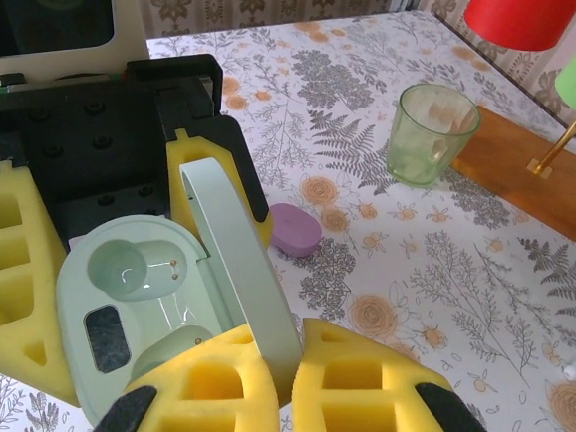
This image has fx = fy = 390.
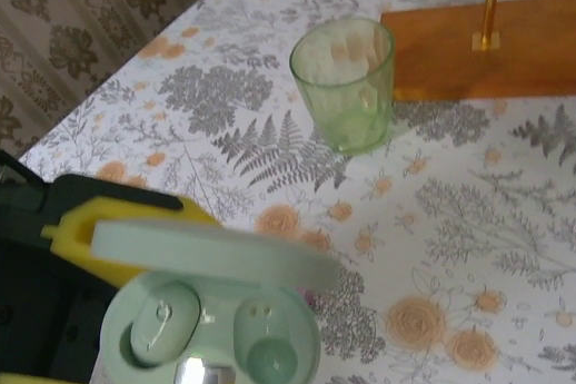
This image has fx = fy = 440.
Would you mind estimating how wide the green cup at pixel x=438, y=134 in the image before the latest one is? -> around 8 centimeters
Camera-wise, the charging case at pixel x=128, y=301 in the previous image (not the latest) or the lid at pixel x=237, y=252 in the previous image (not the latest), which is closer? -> the lid
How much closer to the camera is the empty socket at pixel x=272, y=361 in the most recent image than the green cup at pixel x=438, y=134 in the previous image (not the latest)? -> 25 centimeters
